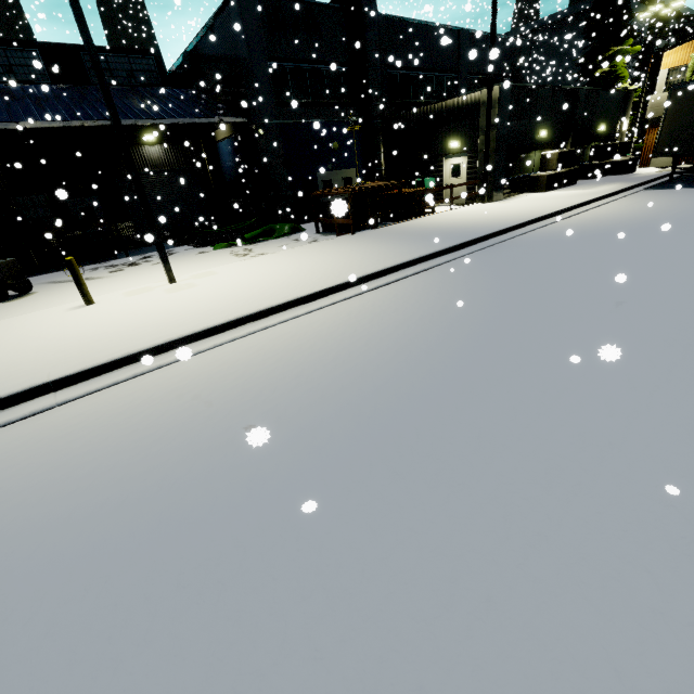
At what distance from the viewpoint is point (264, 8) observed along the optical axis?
1623cm

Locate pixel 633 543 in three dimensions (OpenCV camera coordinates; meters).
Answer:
(1.94, 1.33, 2.35)

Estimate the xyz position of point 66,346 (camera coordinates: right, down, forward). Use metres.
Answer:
(-5.11, -0.01, 6.33)

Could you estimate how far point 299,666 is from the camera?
198 centimetres

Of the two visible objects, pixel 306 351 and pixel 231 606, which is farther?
pixel 306 351

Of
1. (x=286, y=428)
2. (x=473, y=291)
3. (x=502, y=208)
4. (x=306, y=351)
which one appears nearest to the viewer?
(x=286, y=428)

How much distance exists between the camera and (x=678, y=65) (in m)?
24.9

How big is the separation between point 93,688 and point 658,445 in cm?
448

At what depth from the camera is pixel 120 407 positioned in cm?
473

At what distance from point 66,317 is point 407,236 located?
9.99 metres

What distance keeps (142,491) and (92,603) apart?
3.18ft

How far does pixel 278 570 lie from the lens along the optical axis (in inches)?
97.5

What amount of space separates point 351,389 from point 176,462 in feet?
6.93

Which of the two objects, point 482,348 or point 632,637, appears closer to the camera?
point 632,637

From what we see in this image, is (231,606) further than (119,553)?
No

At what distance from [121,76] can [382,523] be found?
29913mm

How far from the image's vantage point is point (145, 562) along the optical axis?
2.65m

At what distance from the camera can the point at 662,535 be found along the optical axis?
93.6 inches

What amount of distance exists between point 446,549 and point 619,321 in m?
4.73

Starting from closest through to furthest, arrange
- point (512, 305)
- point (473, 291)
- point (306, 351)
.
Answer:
point (306, 351) < point (512, 305) < point (473, 291)

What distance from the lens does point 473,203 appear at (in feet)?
61.9

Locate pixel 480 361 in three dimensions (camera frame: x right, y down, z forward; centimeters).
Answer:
(180, 20, 467)

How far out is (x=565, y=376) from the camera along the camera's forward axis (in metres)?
4.14
